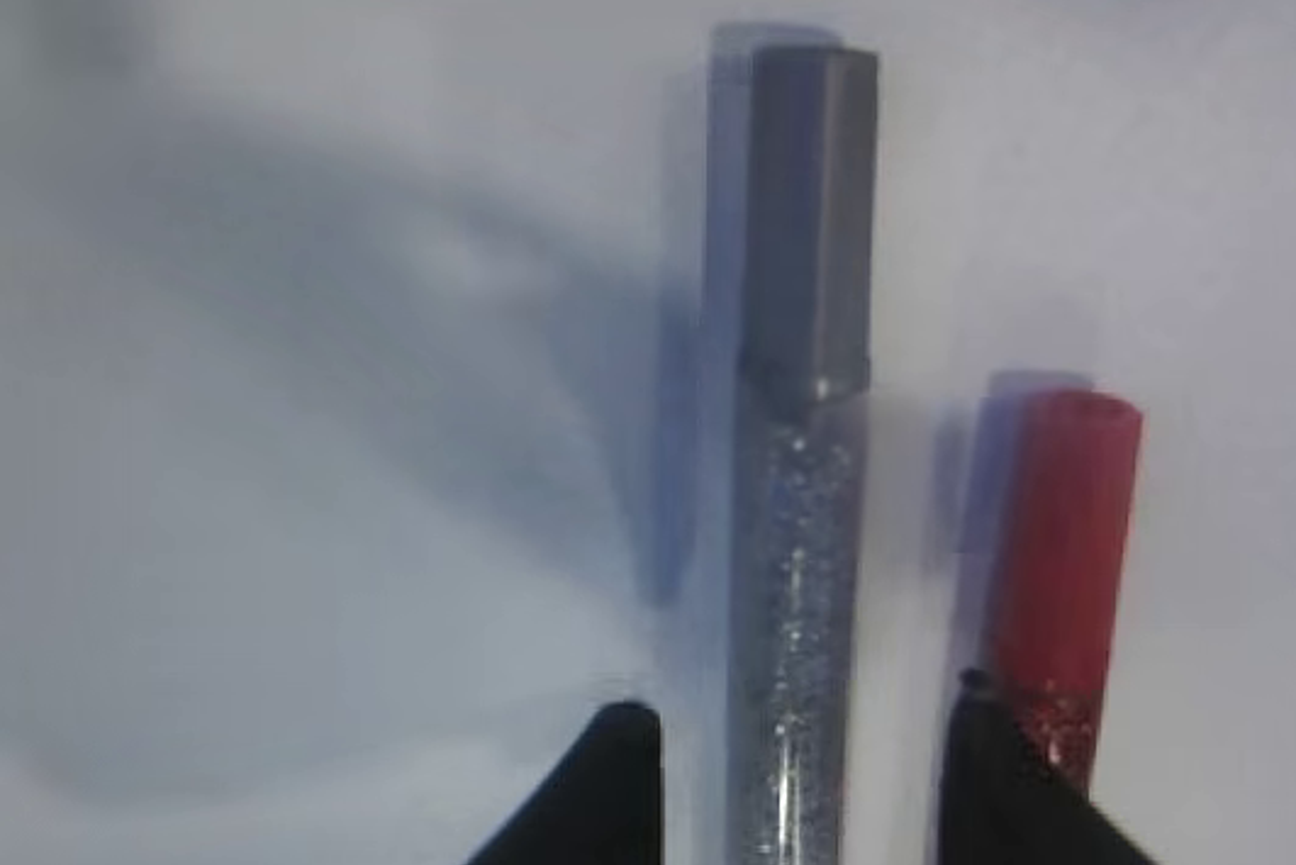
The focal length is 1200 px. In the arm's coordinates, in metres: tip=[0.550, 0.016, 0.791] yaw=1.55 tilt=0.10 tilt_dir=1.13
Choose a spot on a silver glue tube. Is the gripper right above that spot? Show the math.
Silver glue tube: pixel (805, 361)
Going straight down, the gripper lands at: (786, 685)
Gap right in the image ~ 0.002 m
Gap up in the image ~ 0.039 m
Image right, in the arm's axes = (cos(yaw), sin(yaw)) = (cos(1.55), sin(1.55)) = (0.021, 1.000)
Image up, in the arm's axes = (-sin(yaw), cos(yaw)) = (-1.000, 0.021)
Move = gap right * image right + gap up * image up = 0.002 * (0.021, 1.000) + 0.039 * (-1.000, 0.021) = (-0.039, 0.003) m
Target = tip + move = (0.550, 0.016) + (-0.039, 0.003) = (0.511, 0.019) m
Distance to move = sqrt((-0.039)**2 + 0.003**2) = 0.039 m
Lined up (within 0.02 m)? 0.039 >= 0.02, so no
